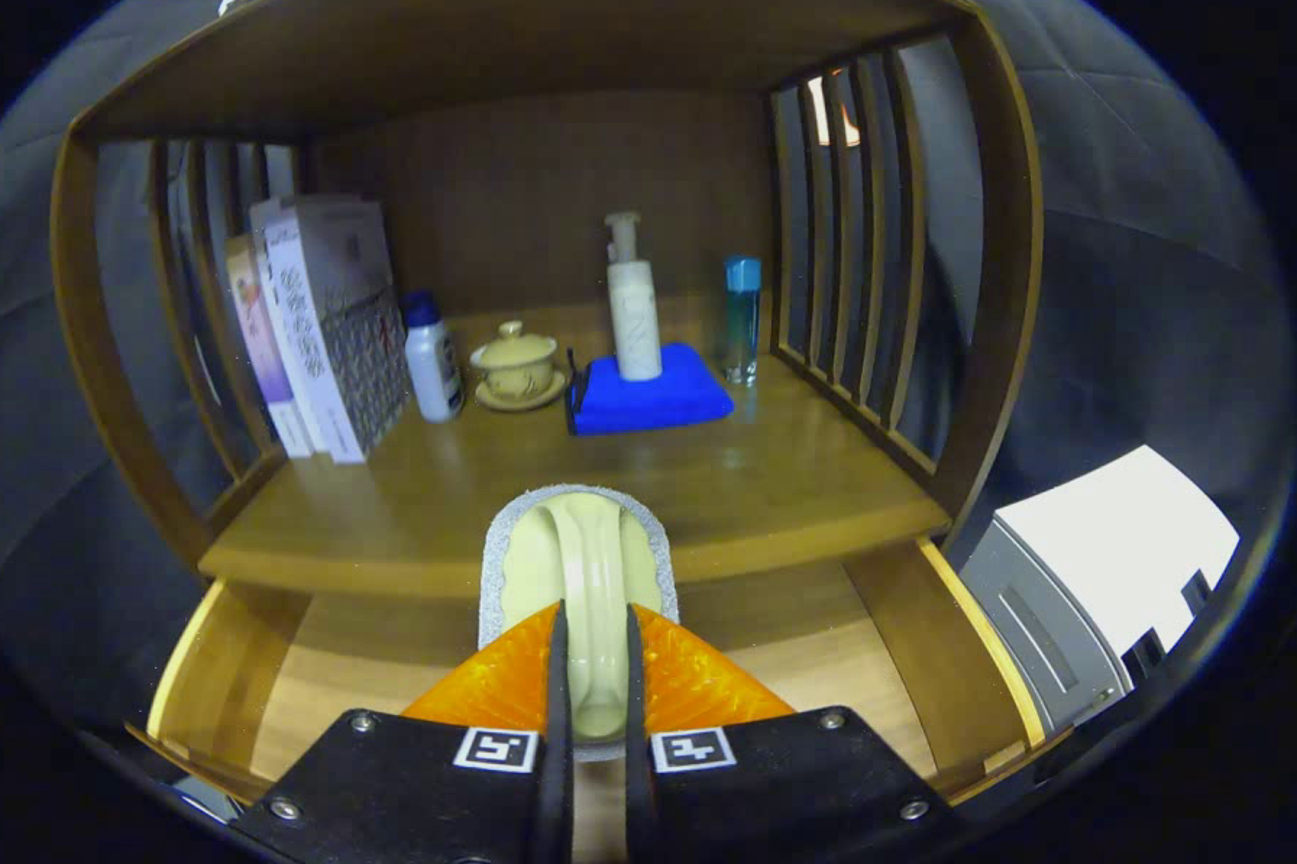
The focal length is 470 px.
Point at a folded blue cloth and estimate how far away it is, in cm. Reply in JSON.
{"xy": [656, 397], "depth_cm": 41.6}
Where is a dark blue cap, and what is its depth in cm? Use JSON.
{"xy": [421, 311], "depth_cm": 39.3}
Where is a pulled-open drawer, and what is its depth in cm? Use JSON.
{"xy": [352, 663], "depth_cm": 29.2}
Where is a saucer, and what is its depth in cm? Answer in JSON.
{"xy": [530, 404], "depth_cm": 43.9}
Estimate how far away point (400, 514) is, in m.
0.312
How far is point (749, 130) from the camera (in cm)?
42.3
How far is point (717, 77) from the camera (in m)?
0.353
